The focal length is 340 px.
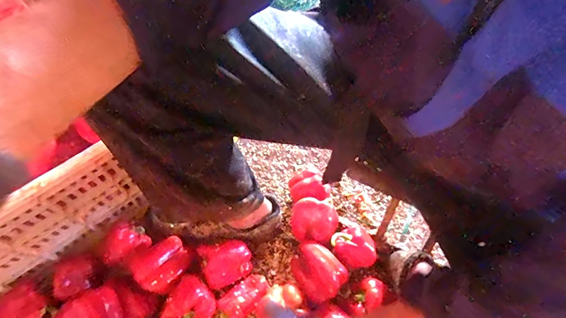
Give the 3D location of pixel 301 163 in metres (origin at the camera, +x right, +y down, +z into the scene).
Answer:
(0.044, 0.012, 0.796)

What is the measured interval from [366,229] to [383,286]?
0.411 ft

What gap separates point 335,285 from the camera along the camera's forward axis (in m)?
0.615

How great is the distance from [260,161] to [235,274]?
0.848 feet

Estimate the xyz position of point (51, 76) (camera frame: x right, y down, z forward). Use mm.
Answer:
(-133, -47, 196)

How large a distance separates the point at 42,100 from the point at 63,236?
489 mm

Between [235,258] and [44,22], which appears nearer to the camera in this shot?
[44,22]

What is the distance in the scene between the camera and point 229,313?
0.599 meters

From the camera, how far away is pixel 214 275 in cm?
61.1

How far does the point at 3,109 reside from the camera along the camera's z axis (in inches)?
6.99

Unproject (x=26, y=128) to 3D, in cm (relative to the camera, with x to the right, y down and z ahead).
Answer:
(-14.1, -1.7, 18.8)

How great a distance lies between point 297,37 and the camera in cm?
38.5

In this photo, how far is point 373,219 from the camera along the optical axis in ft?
2.466

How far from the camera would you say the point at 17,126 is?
0.184m

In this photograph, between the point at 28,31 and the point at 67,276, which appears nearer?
the point at 28,31

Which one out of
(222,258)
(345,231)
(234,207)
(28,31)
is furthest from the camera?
(345,231)

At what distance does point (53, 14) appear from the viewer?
20.2 cm

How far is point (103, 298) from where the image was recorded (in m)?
0.555

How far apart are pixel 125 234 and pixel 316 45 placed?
48.3 centimetres

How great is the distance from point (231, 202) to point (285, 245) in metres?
0.214

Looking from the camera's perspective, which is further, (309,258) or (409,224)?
(409,224)

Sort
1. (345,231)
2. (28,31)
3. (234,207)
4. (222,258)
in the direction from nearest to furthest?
(28,31) → (234,207) → (222,258) → (345,231)

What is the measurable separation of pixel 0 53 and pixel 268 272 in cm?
58.7
